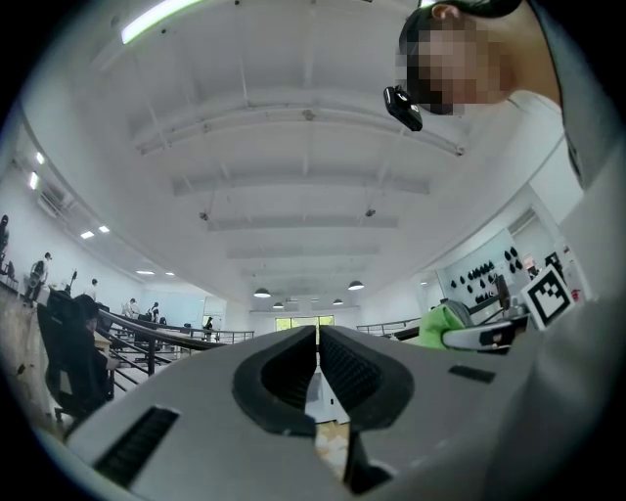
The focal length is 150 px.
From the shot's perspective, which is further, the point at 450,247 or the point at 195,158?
the point at 450,247

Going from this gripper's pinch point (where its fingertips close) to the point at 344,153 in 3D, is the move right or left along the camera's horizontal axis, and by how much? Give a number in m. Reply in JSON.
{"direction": "right", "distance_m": 0.527}

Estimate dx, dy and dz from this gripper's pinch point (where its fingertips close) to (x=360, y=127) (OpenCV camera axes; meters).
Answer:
(0.652, -1.769, 1.550)

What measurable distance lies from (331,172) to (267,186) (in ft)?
4.077

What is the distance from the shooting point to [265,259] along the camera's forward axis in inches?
193.45

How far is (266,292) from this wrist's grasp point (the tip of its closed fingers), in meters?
4.768

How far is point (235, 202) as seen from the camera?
2.986 m

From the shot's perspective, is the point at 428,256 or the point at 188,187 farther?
the point at 428,256

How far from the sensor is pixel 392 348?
0.206 ft

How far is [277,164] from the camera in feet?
7.816

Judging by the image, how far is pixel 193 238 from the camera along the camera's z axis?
10.981 feet

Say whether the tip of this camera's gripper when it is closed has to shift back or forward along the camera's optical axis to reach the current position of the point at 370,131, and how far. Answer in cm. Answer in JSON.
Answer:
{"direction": "forward", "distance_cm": 171.6}

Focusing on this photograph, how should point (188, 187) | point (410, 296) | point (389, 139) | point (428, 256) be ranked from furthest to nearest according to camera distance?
point (410, 296), point (428, 256), point (188, 187), point (389, 139)

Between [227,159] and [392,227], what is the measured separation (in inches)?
170.83

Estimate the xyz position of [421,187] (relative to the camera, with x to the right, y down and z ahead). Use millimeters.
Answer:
(2479, -1441, 2794)

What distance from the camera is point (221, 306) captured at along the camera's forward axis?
15.692 ft

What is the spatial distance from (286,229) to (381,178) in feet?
8.655

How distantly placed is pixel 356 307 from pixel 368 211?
5310 mm

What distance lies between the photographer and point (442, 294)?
3.577m

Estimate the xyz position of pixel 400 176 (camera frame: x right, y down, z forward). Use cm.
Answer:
(178.6, -150.4, 257.6)

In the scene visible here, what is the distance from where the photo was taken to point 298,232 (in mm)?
4067

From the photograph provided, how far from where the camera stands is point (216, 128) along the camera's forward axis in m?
1.489

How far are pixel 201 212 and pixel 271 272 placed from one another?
3754 mm

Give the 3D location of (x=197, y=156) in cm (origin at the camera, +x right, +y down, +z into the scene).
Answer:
(-202.7, -163.9, 190.3)

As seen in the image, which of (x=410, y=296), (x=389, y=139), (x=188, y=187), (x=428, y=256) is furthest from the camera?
(x=410, y=296)

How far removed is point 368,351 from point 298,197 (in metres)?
3.286

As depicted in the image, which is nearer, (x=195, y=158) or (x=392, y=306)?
(x=195, y=158)
